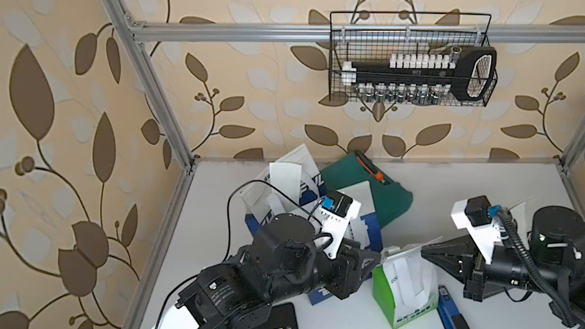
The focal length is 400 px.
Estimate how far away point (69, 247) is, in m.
0.780
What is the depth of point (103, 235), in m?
0.882
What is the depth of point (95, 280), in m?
0.855
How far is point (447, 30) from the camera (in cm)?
91.6
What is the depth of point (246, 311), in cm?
45.4
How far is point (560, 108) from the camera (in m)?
1.117
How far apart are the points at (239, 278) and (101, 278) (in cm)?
56.7
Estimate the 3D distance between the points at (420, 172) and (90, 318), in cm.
90.3
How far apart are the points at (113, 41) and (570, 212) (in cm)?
99.3
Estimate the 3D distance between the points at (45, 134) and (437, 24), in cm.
83.1
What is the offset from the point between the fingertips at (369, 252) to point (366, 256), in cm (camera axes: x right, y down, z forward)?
-0.8, -0.2, -6.7
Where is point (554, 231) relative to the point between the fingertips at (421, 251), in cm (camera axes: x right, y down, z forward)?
13.5, -4.2, -14.6
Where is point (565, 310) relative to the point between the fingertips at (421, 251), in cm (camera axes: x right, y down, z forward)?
15.1, 5.4, -13.9
